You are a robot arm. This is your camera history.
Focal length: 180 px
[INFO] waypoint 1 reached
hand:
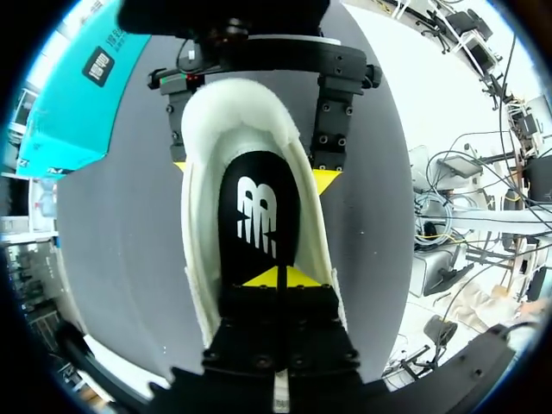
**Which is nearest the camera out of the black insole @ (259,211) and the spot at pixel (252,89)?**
the spot at pixel (252,89)

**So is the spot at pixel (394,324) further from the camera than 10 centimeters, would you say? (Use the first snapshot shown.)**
yes

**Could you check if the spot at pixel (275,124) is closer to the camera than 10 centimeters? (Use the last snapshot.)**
yes

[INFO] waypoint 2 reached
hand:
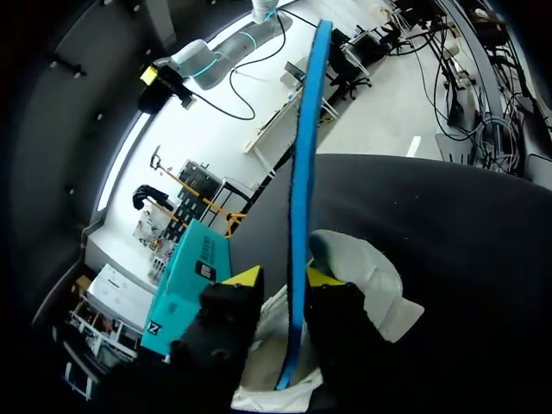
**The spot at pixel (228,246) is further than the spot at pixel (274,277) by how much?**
30.4 centimeters

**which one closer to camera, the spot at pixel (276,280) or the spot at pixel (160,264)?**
the spot at pixel (276,280)

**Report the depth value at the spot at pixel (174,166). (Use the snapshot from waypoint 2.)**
266.8 centimeters

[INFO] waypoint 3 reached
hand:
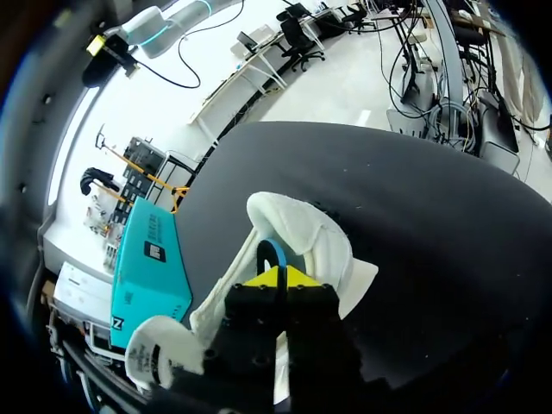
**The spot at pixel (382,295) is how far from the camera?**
12.7 centimeters

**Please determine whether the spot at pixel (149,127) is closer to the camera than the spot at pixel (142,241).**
no

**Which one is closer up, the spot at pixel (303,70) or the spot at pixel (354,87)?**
the spot at pixel (354,87)

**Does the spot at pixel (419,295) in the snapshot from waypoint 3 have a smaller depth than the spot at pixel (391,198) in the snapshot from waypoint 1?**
yes

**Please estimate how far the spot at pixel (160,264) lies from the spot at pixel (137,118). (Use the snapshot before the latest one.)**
277.5 centimeters

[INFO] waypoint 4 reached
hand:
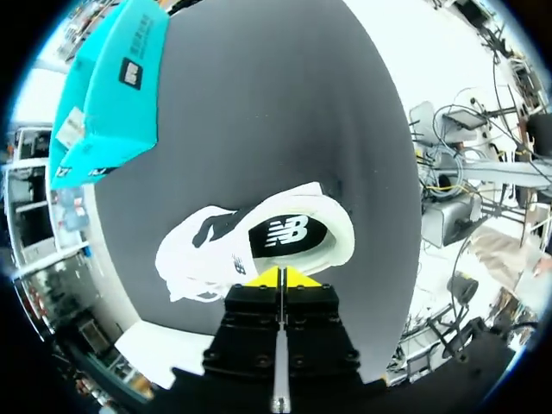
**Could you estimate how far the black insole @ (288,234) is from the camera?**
20.8 centimeters

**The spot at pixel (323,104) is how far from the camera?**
22.4 centimeters

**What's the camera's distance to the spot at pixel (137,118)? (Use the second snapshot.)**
192.1 centimeters

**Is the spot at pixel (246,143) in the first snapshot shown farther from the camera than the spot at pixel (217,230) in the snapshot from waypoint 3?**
no

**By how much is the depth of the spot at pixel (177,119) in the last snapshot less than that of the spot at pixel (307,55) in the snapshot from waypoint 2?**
252.8 centimeters

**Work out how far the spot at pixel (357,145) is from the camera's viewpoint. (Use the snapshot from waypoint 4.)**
22.9 centimeters

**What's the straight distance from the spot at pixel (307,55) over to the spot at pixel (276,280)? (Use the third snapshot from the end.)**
403.7 centimeters

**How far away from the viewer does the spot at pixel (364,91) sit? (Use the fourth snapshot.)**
21.5 centimeters

